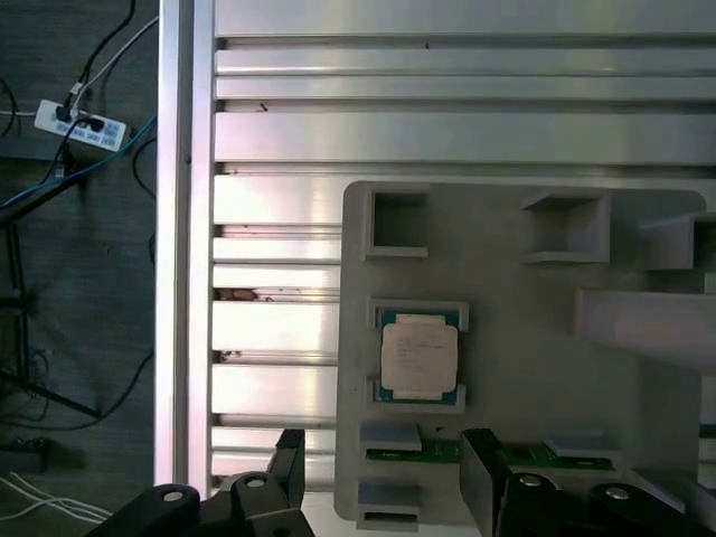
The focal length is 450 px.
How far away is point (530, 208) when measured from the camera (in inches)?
10.24

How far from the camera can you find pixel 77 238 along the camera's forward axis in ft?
3.724

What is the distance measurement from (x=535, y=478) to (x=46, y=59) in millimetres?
1472

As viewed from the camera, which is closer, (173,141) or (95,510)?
(173,141)

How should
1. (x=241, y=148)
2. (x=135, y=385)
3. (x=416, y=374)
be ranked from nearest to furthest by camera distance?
(x=416, y=374) < (x=241, y=148) < (x=135, y=385)

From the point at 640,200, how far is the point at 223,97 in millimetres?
264

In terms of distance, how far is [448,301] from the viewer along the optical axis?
0.841 ft

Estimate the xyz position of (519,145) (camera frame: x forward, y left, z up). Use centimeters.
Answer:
(27.2, -10.1, 7.9)

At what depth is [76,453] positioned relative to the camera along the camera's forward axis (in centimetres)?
114.2

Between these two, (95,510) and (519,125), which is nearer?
(519,125)

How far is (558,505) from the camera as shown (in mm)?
104

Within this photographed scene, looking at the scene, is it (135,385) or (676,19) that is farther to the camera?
(135,385)

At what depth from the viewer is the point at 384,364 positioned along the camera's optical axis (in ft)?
0.833

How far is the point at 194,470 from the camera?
27.9cm

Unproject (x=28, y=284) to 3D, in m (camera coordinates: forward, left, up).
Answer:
(1.142, 0.854, -0.025)

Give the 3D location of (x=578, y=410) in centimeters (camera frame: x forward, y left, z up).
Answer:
(26.5, -13.4, -8.1)

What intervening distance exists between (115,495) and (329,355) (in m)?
1.176

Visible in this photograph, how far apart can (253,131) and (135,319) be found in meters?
1.011

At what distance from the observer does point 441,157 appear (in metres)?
0.274

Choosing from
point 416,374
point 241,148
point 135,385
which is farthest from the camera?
point 135,385

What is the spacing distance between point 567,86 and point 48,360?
132.1cm

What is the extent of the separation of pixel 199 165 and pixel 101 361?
1066 millimetres

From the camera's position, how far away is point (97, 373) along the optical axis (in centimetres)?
113.8
